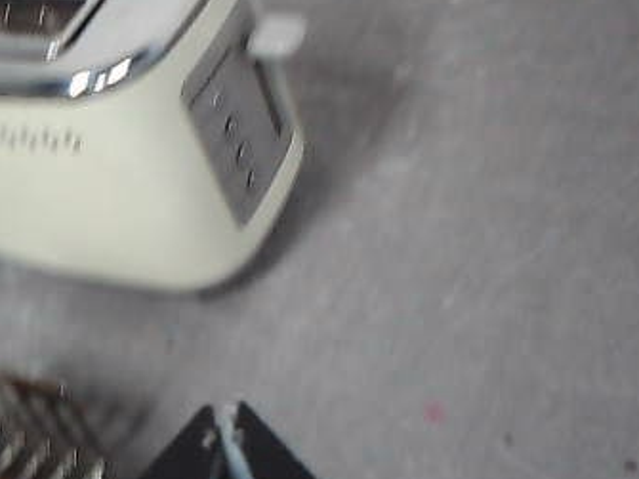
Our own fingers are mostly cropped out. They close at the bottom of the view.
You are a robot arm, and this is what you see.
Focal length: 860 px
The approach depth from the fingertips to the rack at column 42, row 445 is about 0.31 meters.
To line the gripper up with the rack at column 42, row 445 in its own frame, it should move 0.10 meters to the left and 0.20 meters down.
